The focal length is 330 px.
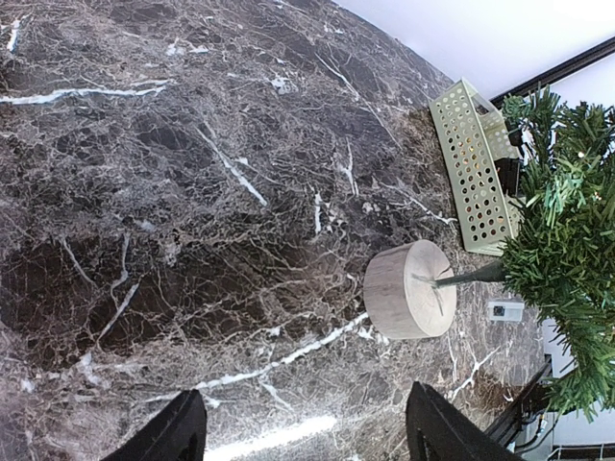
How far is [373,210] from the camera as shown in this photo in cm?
34.7

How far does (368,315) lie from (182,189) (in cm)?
20.0

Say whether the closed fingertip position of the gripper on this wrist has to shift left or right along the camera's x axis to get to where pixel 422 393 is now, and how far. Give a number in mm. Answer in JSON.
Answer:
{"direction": "right", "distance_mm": 33}

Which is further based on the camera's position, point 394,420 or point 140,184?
point 394,420

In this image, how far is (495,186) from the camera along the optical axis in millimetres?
391

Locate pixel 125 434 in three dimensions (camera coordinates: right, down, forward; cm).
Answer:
(-10.8, 12.6, 15.9)

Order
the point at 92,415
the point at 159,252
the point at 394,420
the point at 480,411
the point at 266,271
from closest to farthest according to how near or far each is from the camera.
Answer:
the point at 92,415 < the point at 159,252 < the point at 266,271 < the point at 394,420 < the point at 480,411

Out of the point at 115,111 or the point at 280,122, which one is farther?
the point at 280,122

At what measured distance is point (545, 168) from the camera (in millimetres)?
188

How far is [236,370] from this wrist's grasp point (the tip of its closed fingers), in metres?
0.139

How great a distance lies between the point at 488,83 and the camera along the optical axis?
0.736m

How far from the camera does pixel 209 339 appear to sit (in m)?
0.212

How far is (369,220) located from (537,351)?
60.7 centimetres

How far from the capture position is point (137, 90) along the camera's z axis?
22.5 centimetres

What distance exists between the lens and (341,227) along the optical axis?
312mm

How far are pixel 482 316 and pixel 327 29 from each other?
485 millimetres

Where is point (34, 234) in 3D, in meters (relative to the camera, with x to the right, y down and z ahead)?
(-0.165, 0.002, 0.160)

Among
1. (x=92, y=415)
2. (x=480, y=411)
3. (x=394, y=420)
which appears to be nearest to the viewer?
(x=92, y=415)

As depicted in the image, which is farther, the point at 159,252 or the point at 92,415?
the point at 159,252

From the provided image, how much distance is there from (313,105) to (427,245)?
0.188 m

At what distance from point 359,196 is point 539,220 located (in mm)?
191

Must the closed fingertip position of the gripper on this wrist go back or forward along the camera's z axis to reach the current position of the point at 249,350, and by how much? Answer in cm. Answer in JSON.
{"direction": "forward", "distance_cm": 13.3}

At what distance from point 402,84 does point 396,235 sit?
0.285 meters

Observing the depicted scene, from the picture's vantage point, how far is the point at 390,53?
504 millimetres

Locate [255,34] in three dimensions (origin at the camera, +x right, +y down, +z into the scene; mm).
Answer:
(-49, -221, 321)

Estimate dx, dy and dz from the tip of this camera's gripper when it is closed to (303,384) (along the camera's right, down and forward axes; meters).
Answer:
(0.001, 0.067, 0.150)

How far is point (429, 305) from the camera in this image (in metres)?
0.280
